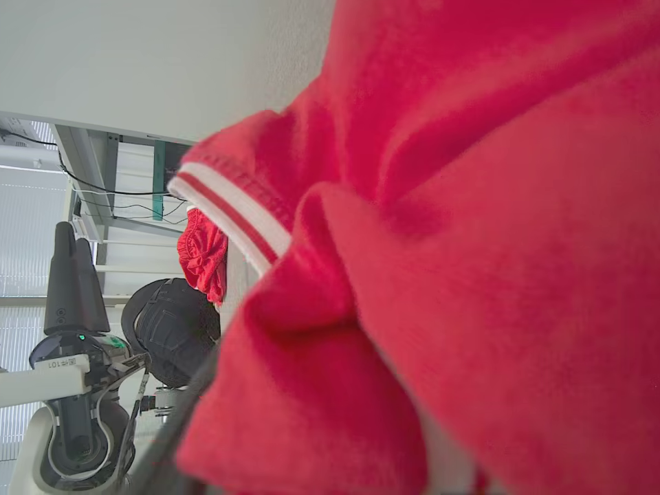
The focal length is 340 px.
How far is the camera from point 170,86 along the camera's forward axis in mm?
796

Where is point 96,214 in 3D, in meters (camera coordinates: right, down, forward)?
(-0.965, -0.135, 1.336)

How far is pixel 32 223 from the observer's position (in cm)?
196.4

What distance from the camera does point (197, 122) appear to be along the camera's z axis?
918mm

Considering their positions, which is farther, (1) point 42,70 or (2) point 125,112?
(2) point 125,112

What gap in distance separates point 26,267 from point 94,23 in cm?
195.3

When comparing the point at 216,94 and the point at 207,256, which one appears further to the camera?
the point at 216,94

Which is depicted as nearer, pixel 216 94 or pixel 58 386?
pixel 58 386

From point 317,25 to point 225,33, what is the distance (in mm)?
624

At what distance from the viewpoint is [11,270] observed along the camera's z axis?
6.109ft

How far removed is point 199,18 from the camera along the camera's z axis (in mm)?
651

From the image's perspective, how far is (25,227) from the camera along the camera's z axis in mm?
1942

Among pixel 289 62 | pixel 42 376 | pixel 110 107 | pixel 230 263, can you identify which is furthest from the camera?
pixel 110 107

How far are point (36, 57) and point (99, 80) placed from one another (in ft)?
0.406

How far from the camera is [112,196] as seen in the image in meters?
1.304

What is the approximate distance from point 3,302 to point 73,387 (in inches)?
94.01

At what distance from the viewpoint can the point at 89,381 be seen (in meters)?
0.203

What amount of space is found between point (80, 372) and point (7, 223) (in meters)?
2.507

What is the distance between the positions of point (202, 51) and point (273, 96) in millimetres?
578

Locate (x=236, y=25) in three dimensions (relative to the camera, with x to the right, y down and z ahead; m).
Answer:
(-0.191, -0.454, 0.674)

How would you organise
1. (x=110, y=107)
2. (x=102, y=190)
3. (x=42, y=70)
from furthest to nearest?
(x=102, y=190), (x=110, y=107), (x=42, y=70)

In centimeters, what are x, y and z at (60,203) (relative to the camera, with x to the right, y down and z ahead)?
(-171.5, -28.3, 203.0)

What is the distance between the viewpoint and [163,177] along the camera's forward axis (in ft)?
4.216
